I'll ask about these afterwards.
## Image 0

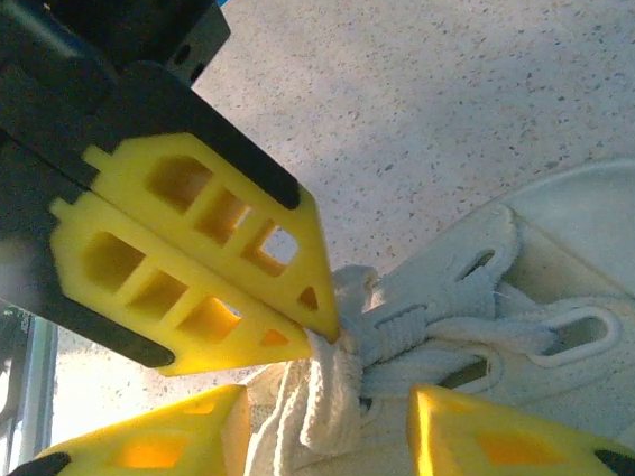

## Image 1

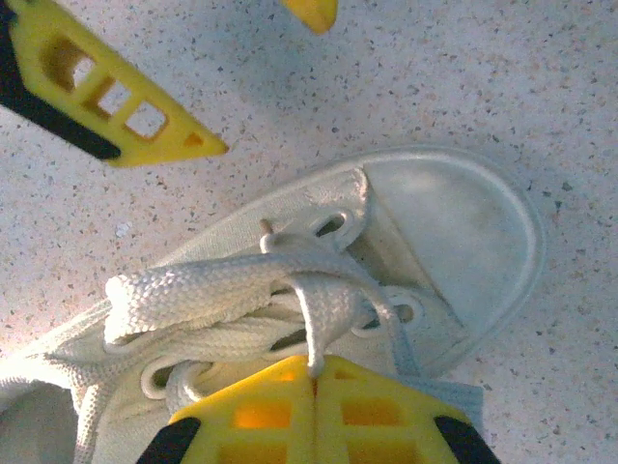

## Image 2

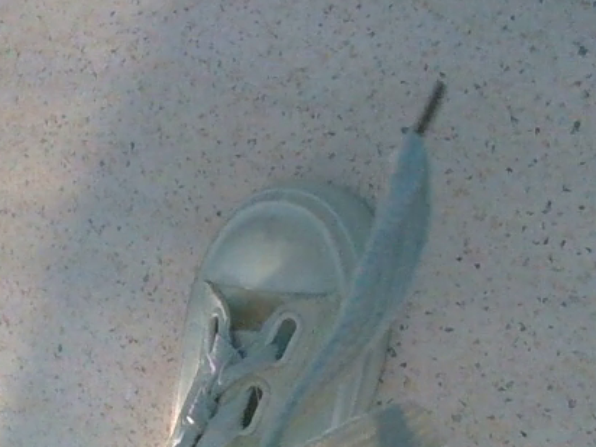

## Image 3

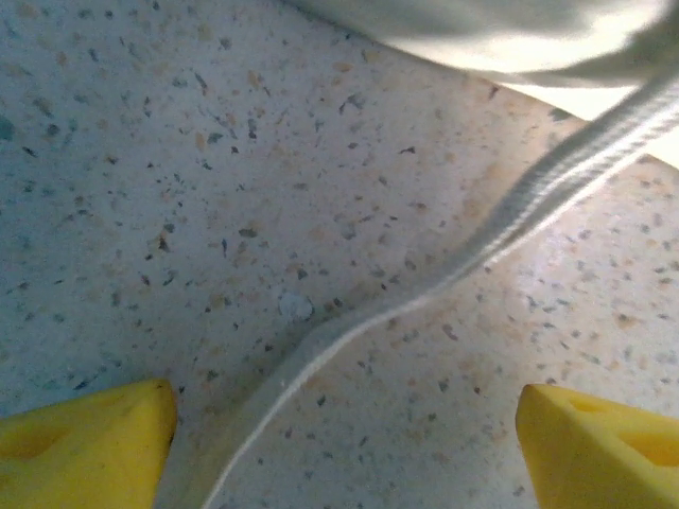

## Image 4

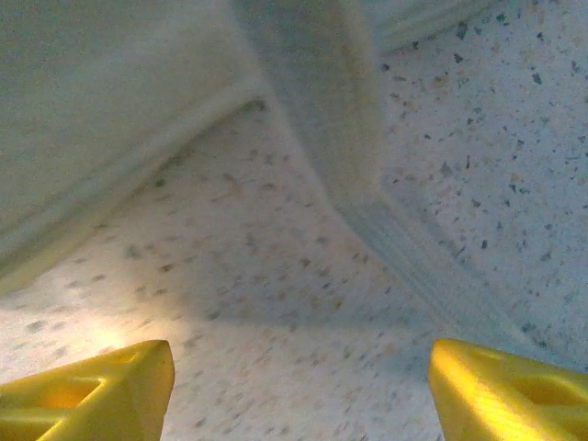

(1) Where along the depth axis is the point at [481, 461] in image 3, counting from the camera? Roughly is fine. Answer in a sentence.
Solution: That's 4 inches.
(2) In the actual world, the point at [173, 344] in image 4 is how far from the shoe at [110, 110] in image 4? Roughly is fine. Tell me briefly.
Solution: Around 3 inches, point to point.
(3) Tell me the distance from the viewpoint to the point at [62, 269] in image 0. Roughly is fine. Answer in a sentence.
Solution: The point at [62, 269] in image 0 sits about 3 inches away.
